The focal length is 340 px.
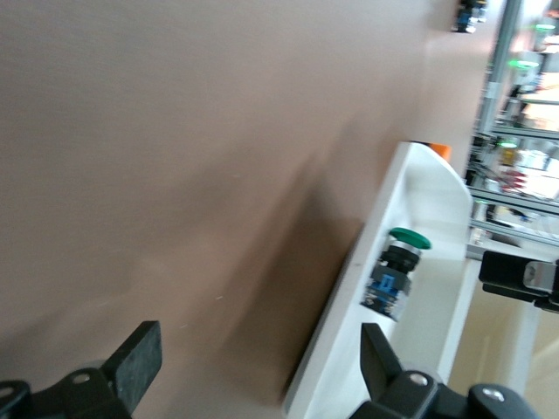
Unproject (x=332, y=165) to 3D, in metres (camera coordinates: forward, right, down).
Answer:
(0.365, 0.054, -0.052)

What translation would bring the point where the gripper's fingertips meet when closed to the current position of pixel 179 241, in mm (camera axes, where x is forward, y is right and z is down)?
(48, -54, -45)

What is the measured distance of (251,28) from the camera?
21.5cm

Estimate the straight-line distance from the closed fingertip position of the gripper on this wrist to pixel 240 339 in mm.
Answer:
150

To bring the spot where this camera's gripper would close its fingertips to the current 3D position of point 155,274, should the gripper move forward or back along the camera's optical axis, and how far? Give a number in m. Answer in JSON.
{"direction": "forward", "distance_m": 0.039}

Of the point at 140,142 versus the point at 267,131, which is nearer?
the point at 140,142

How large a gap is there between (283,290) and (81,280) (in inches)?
8.37

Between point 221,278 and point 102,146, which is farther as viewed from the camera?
point 221,278

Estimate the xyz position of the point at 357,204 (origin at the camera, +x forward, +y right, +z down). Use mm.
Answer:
(463, 103, -12)

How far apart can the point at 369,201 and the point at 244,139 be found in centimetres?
31.0

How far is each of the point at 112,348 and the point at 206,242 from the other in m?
0.08

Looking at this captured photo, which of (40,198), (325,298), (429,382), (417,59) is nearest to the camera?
(429,382)

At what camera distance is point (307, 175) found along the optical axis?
0.33 meters

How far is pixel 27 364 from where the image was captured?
15.5 cm

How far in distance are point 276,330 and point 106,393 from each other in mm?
277

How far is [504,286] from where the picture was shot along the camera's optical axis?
311 millimetres

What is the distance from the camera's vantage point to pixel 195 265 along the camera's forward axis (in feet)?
0.76

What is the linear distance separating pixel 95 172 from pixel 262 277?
0.18 m

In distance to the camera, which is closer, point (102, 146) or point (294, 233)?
point (102, 146)

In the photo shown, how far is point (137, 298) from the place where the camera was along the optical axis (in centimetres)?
19.7

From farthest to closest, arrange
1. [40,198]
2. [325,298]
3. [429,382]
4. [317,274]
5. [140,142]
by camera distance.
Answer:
[325,298]
[317,274]
[140,142]
[40,198]
[429,382]

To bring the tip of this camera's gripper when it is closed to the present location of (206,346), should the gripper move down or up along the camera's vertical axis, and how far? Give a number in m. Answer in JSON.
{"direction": "down", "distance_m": 0.042}

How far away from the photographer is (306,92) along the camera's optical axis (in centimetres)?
28.6

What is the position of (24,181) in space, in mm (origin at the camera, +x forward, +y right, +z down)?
(135, -104, -13)

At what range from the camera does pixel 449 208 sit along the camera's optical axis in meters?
0.43

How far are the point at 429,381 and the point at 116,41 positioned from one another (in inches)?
7.14

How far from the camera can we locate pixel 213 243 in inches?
9.45
